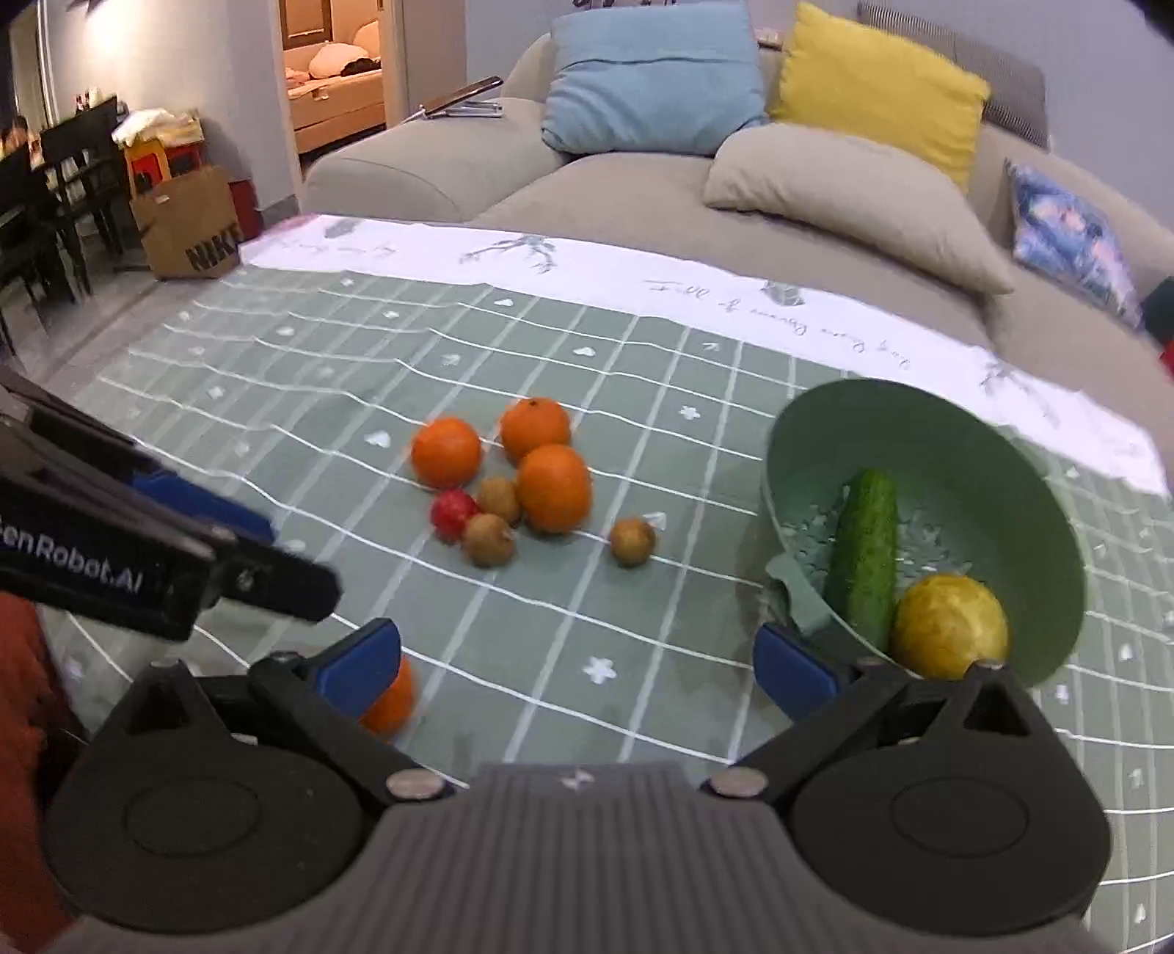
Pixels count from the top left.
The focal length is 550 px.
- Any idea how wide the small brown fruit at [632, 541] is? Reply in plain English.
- That'd be about 2.4 cm.
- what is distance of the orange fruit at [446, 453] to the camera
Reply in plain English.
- It's about 31.1 cm away.
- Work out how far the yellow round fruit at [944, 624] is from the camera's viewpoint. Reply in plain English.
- The yellow round fruit at [944, 624] sits about 20.8 cm away.
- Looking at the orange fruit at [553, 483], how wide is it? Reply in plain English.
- I'd say 3.9 cm.
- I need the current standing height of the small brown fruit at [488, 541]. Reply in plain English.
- I'd say 2.3 cm.
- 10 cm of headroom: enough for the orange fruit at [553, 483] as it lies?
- yes
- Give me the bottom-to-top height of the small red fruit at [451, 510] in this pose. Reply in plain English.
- It's 2.1 cm tall.
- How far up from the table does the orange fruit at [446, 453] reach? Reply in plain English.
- Its top is 3.3 cm up.
